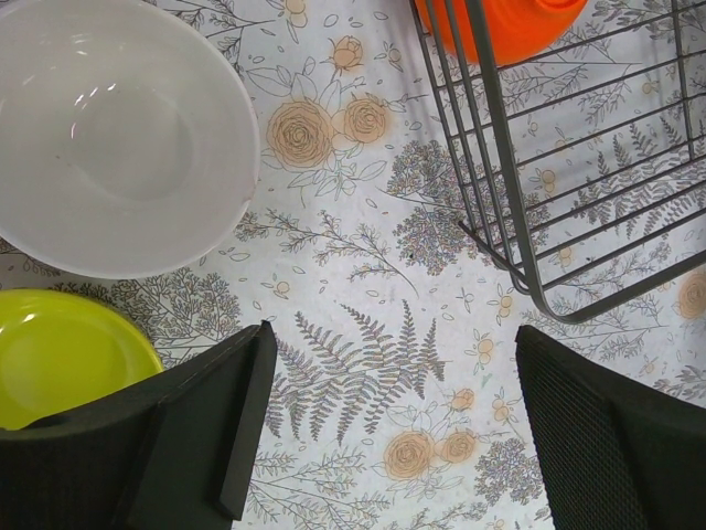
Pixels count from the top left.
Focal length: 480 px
Query: how much further back is point (645, 260) compared to the yellow-green bowl located at (30, 353)
Reply in plain English.
Result: The extra depth of point (645, 260) over the yellow-green bowl located at (30, 353) is 4 inches.
Query: how much further back is the cream bowl located at (95, 133) compared to point (218, 489)
Reply in plain English.
Result: The extra depth of the cream bowl located at (95, 133) over point (218, 489) is 6 inches.
Query: how much further back is point (559, 313) compared to point (628, 476)
Reply in plain English.
Result: The extra depth of point (559, 313) over point (628, 476) is 11 inches.
Query: what depth is point (238, 130) at
Reply in plain English.
Result: Along the camera's viewing axis, point (238, 130) is 9 inches out.
